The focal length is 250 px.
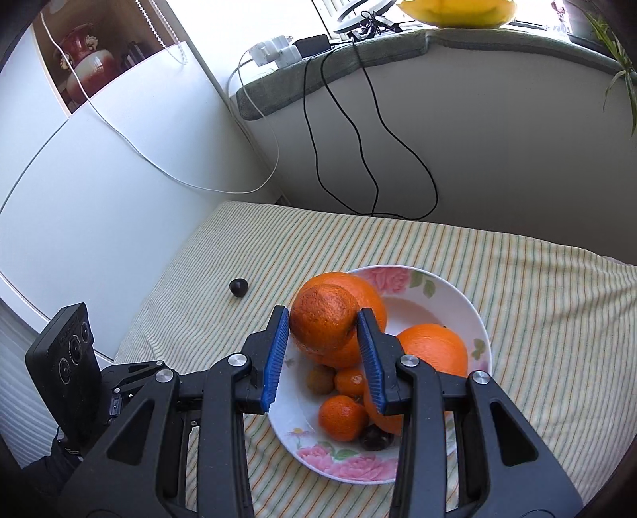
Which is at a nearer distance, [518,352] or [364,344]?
[364,344]

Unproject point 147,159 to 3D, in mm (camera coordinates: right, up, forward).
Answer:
(-339, 182, 370)

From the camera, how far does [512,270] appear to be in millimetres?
175

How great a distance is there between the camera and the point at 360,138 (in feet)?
1.221

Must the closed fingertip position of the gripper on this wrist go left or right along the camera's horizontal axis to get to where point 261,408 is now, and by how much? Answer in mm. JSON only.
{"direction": "left", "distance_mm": 19}

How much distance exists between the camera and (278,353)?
0.295 feet

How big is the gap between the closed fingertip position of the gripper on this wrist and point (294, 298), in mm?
139

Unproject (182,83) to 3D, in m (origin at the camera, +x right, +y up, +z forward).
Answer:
(-0.297, 0.362, 0.372)

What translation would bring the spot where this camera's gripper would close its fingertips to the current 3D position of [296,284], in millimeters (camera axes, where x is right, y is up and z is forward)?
(-28, -1, 148)

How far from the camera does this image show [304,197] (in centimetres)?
58.9

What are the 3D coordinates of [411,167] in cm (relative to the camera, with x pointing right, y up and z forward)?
(15.7, 14.4, 38.2)

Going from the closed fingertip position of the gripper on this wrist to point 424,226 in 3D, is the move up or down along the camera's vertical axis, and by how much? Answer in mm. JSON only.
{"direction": "up", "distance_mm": 64}

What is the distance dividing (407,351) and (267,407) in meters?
0.087

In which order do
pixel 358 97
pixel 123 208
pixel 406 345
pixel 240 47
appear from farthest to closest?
pixel 240 47, pixel 123 208, pixel 358 97, pixel 406 345

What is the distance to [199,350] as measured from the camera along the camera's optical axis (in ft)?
0.874

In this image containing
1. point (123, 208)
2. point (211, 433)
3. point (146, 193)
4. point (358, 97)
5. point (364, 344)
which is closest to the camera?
point (211, 433)

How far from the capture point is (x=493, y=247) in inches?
7.80

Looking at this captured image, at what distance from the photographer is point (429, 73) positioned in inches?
9.29

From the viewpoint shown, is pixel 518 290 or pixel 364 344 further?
pixel 518 290

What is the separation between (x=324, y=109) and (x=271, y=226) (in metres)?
0.213

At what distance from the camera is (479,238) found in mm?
212

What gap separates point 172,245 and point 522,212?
2.221ft

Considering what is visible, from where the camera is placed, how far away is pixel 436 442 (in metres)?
0.041

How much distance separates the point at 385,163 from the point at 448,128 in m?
0.132

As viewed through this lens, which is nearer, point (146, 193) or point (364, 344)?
point (364, 344)

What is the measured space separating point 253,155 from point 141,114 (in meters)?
0.303

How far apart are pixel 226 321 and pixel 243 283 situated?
0.054m
